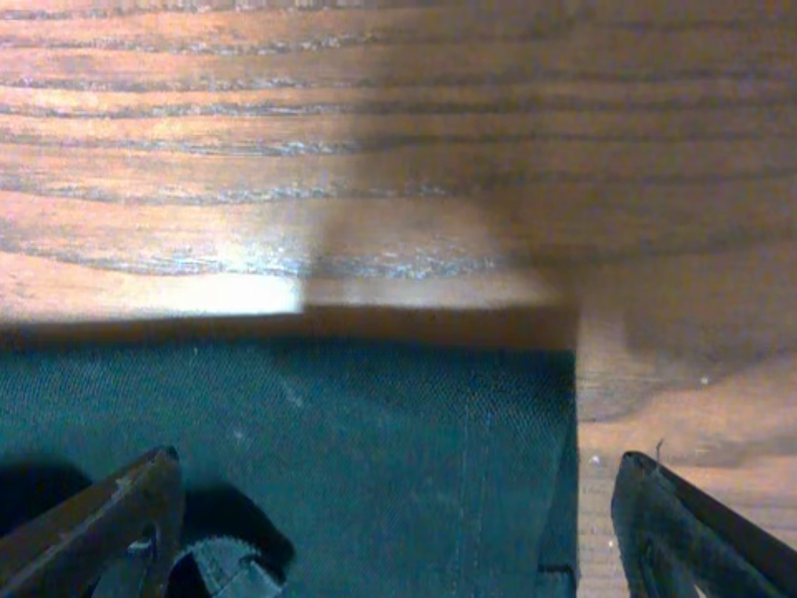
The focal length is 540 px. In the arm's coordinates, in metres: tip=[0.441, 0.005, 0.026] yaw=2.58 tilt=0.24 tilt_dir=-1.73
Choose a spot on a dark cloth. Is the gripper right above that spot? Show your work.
Dark cloth: at (379, 455)
Going straight down, the gripper lands at: (411, 419)
Error right in the image ≈ -0.007 m
Error up in the image ≈ -0.011 m
Image right, in the arm's axes = (cos(yaw), sin(yaw)) = (cos(2.58), sin(2.58)) = (-0.846, 0.533)
Image up, in the arm's axes = (-sin(yaw), cos(yaw)) = (-0.533, -0.846)
Move = error right × image right + error up × image up = -0.007 × (-0.846, 0.533) + (-0.011) × (-0.533, -0.846) = (0.012, 0.006) m
Goal = tip + move = (0.441, 0.005) + (0.012, 0.006) = (0.453, 0.011) m
Length of the move = √(0.012² + 0.006²) = 0.013 m
Lined up (within 0.02 m)? 0.013 < 0.02, so yes
